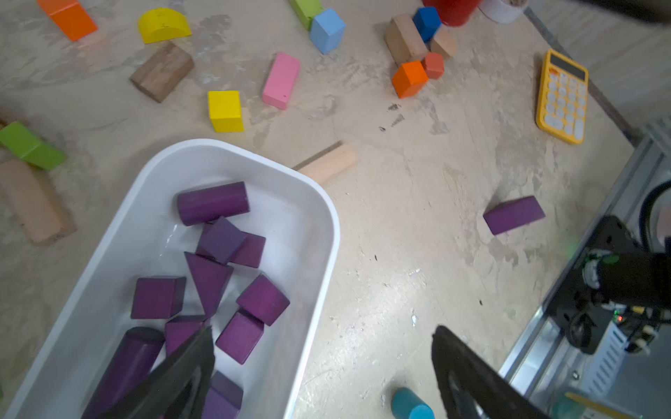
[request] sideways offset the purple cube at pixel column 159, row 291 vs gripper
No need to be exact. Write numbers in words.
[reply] Left by one hundred thirty-four millimetres.
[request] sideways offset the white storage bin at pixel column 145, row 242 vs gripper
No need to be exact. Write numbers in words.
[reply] Left by one hundred forty-eight millimetres.
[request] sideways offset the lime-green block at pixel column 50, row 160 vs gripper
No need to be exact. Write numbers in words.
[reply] Left by two hundred forty-seven millimetres.
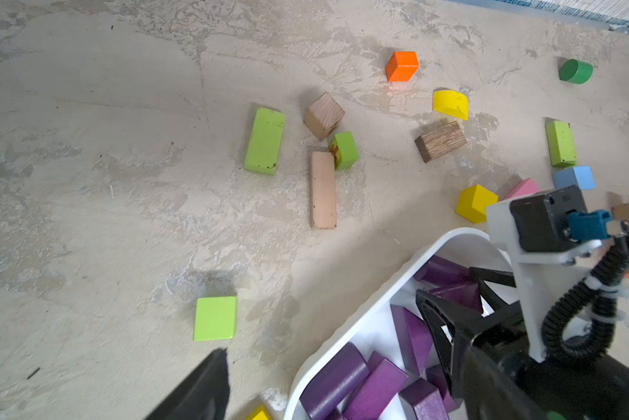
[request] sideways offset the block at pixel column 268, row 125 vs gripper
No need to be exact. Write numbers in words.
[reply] Left by seventy-nine millimetres.
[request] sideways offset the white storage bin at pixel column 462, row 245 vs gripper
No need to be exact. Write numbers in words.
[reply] Right by one hundred thirteen millimetres.
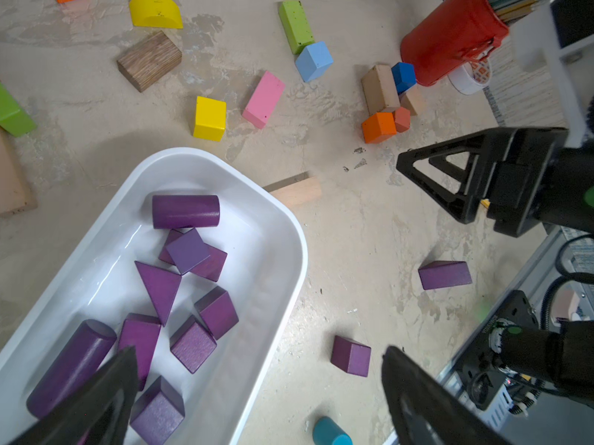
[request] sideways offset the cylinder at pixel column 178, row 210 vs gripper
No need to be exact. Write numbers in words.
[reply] Left by seventy-four millimetres.
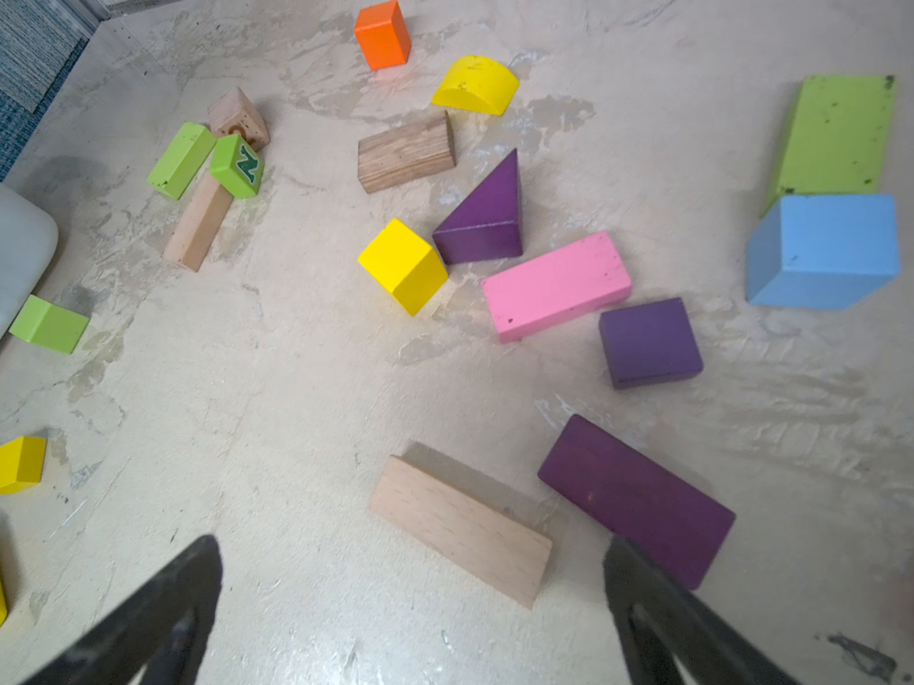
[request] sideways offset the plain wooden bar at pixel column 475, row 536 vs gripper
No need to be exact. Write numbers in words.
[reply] Right by twenty-four millimetres.
